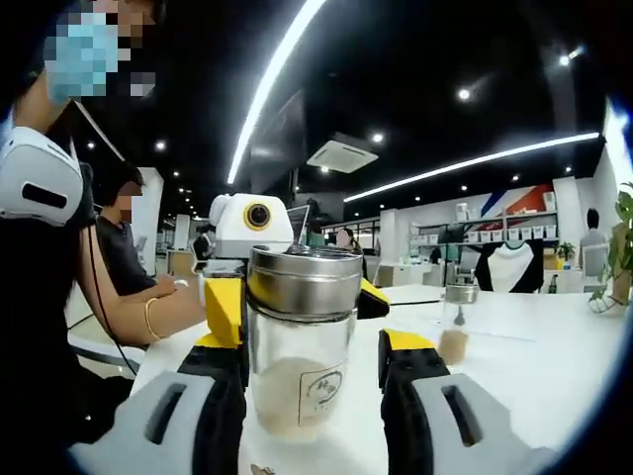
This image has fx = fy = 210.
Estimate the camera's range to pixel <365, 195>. About 538 cm from the camera.
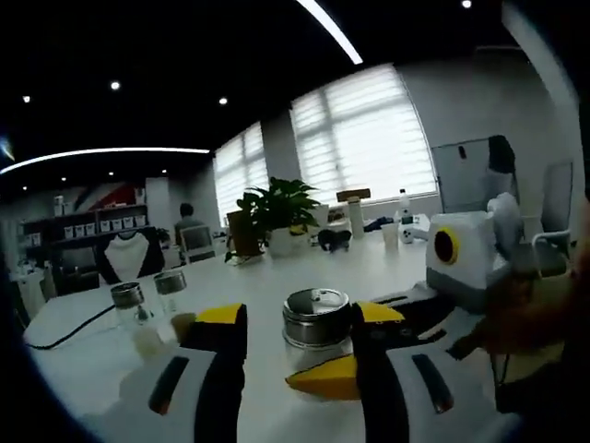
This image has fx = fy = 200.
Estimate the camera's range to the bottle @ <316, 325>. About 9 cm from the camera.
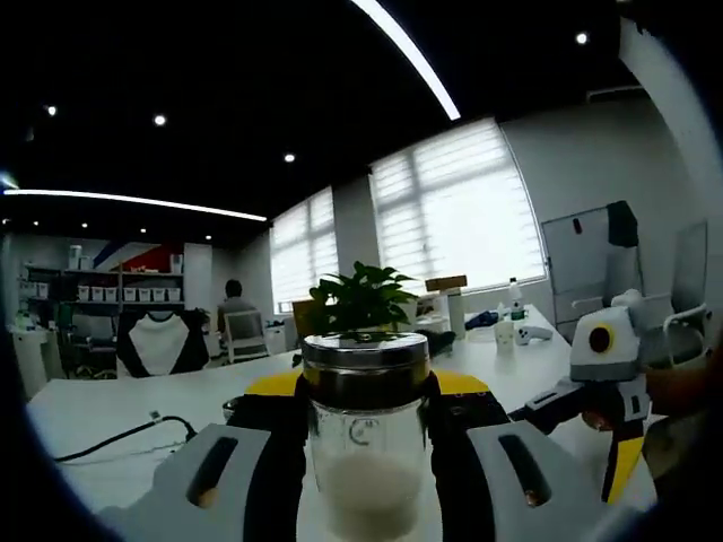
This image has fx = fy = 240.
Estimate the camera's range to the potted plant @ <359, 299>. About 81 cm from the camera.
